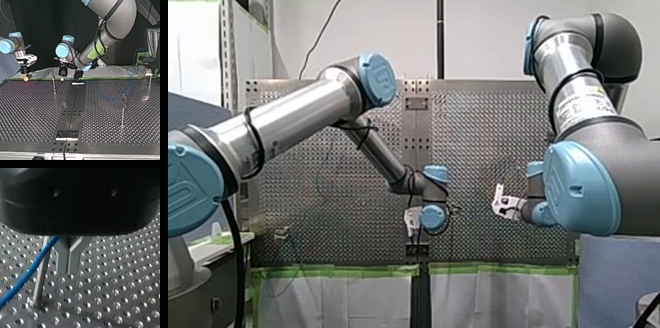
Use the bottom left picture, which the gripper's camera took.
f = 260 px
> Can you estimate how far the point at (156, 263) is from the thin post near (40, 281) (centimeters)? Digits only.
19
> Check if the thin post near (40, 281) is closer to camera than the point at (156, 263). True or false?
True.
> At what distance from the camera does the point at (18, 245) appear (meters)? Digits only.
0.33
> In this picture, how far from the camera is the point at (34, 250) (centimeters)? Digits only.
32
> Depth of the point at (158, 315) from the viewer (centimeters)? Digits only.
28
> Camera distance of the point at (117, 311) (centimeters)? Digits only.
27
